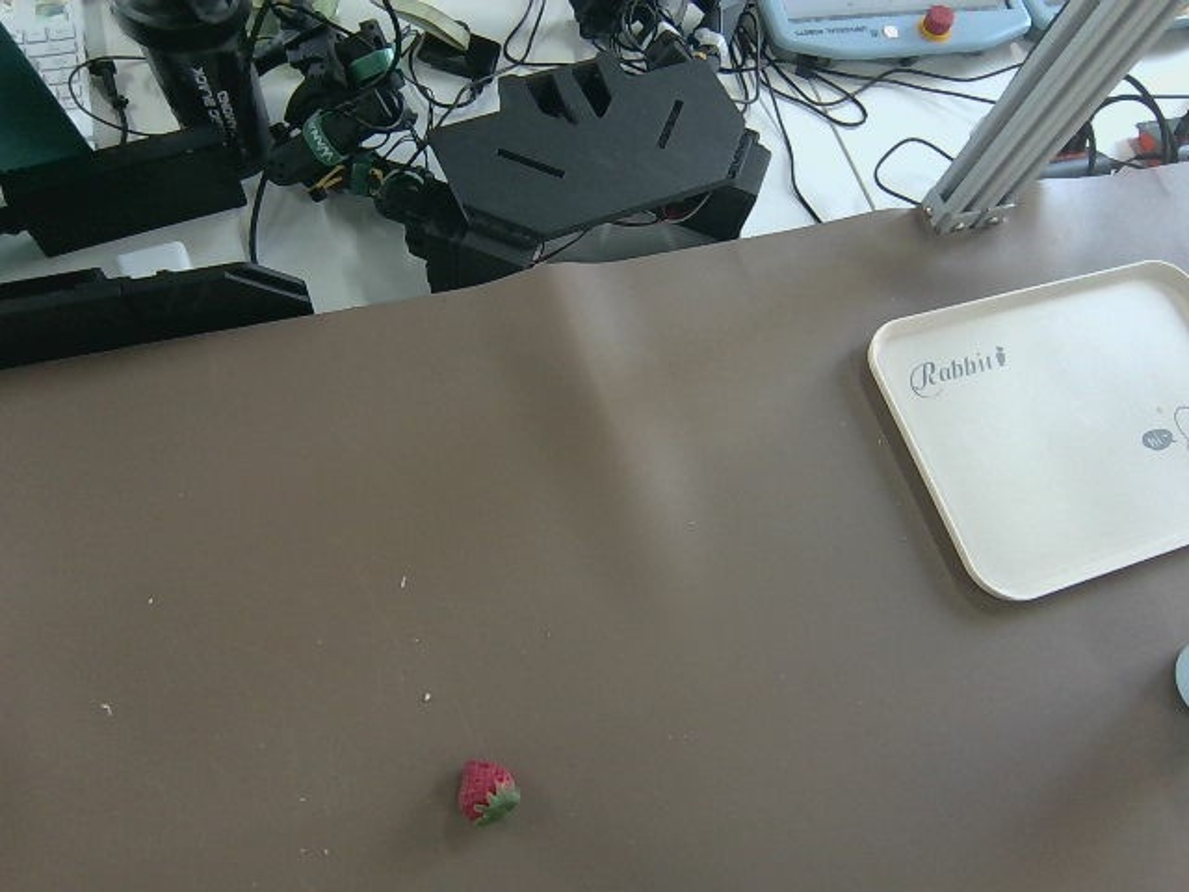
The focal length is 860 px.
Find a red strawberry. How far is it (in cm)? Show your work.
Location: (489, 794)
Endpoints: (459, 792), (519, 792)
Span in pixels = 519 - 459 = 60 px
Physical span ~ 3.3 cm
Distance = focal length * physical span / span in pixels = 860 * 3.3 / 60 = 47.3 cm
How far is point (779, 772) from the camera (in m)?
0.521
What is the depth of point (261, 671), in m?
0.506
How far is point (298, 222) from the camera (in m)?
0.746
